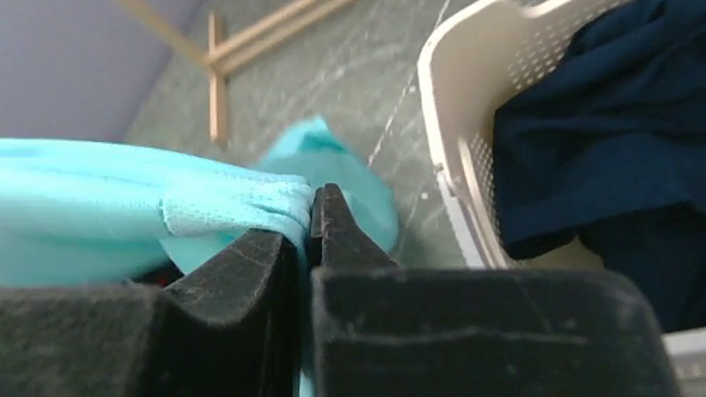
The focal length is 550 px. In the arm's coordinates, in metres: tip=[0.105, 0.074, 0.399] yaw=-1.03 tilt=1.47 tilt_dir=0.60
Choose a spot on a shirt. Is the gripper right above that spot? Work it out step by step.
Shirt: pixel (159, 200)
Spot straight below the gripper: (593, 382)
Error right in the image ≈ -0.030 m
Error up in the image ≈ -0.008 m, after correcting for the viewing angle (in raw pixels, the point is above the landing spot)
Image right, in the arm's axes = (cos(yaw), sin(yaw)) = (cos(-1.03), sin(-1.03)) = (0.515, -0.857)
Image up, in the arm's axes = (-sin(yaw), cos(yaw)) = (0.857, 0.515)
Move = error right * image right + error up * image up = -0.030 * (0.515, -0.857) + (-0.008) * (0.857, 0.515) = (-0.022, 0.022) m
Target = tip + move = (0.105, 0.074) + (-0.022, 0.022) = (0.083, 0.096) m
Distance to move = sqrt((-0.022)^2 + 0.022^2) = 0.031 m
Lined up (within 0.02 m)? 0.031 >= 0.02, so no
